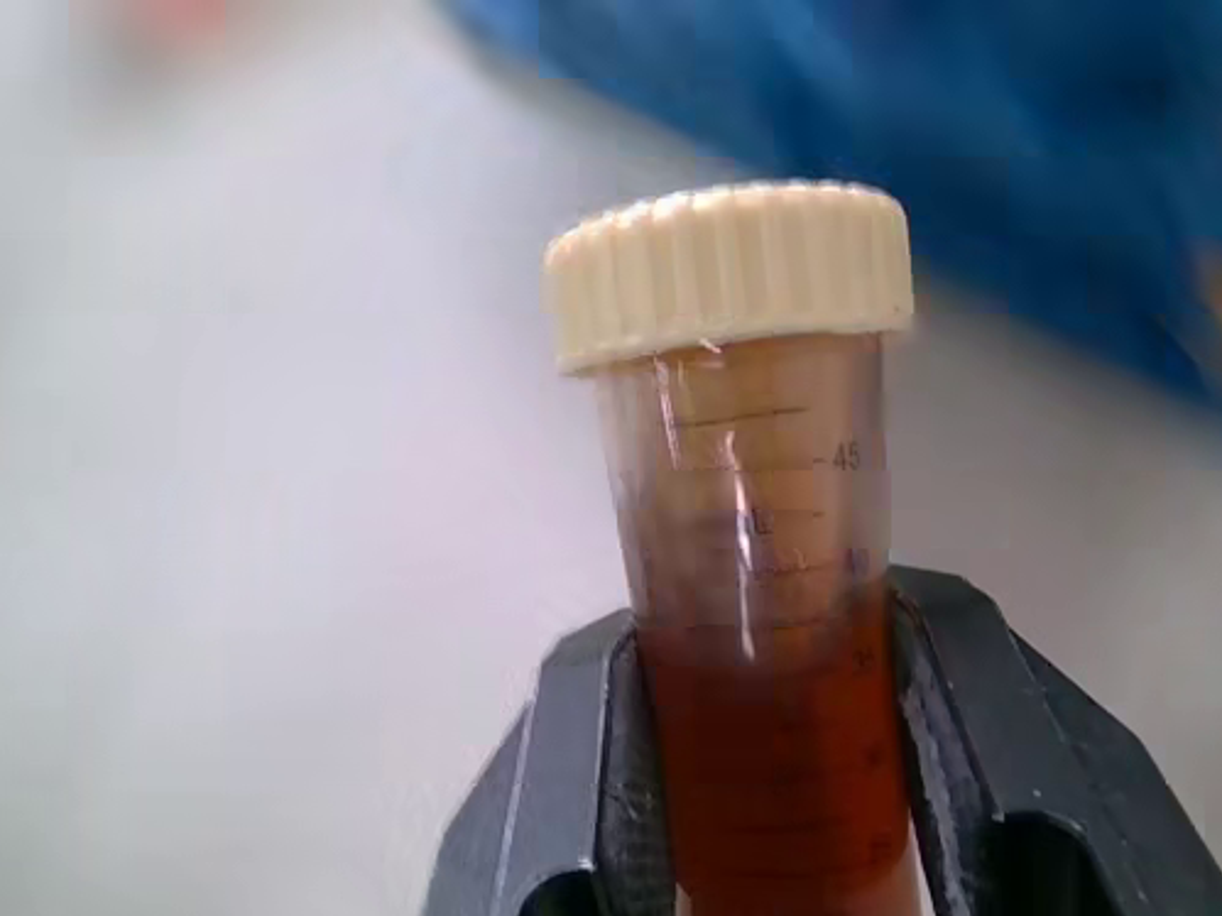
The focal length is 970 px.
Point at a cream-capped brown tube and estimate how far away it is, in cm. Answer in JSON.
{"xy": [726, 312], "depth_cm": 7.1}
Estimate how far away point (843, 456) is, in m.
0.08
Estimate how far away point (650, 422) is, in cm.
7.7
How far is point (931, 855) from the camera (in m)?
0.08
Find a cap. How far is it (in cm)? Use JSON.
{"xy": [753, 258], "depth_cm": 7.1}
